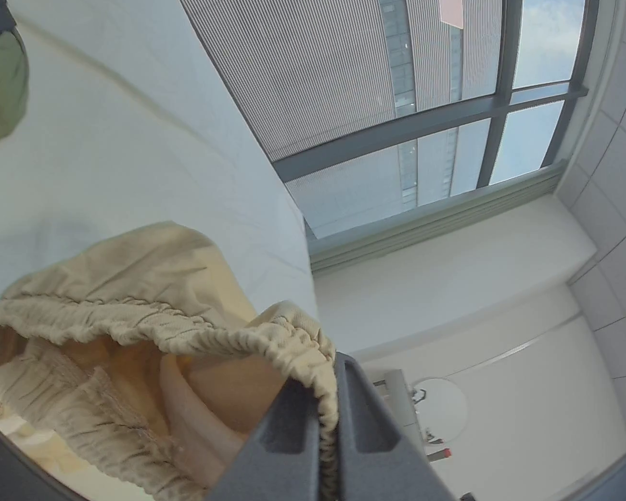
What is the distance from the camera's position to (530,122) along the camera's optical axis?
138.0 centimetres

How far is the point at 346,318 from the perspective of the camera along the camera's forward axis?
2.07 m

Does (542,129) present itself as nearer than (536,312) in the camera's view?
Yes

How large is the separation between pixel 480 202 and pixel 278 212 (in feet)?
5.63

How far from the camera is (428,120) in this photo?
131.0 centimetres

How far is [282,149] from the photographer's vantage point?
56.53 inches

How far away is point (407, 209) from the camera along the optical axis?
1994mm

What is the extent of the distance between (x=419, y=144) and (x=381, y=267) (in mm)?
1110

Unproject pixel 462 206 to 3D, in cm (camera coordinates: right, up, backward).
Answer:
(122.1, 34.0, -181.4)

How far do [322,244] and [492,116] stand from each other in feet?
5.09

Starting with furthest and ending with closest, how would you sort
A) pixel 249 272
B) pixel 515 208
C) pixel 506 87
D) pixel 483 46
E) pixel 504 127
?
pixel 515 208 → pixel 504 127 → pixel 506 87 → pixel 483 46 → pixel 249 272

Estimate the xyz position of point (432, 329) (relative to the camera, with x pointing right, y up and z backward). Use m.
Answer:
(0.952, -0.650, -1.856)

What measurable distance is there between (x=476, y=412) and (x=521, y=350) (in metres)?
0.79

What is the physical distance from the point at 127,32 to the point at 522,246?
9.066 ft

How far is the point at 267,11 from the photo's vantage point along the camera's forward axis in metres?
0.78

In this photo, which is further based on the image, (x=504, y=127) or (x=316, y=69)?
(x=504, y=127)

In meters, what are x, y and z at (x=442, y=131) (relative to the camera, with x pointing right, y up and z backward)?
(0.846, 0.764, -1.393)

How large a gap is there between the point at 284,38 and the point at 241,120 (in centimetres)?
43.8

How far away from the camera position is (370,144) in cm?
136.5

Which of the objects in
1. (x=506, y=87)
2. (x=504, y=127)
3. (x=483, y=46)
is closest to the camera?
(x=483, y=46)

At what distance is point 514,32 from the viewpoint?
83.3 cm

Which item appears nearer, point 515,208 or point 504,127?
point 504,127

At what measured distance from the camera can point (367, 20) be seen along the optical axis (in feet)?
2.82
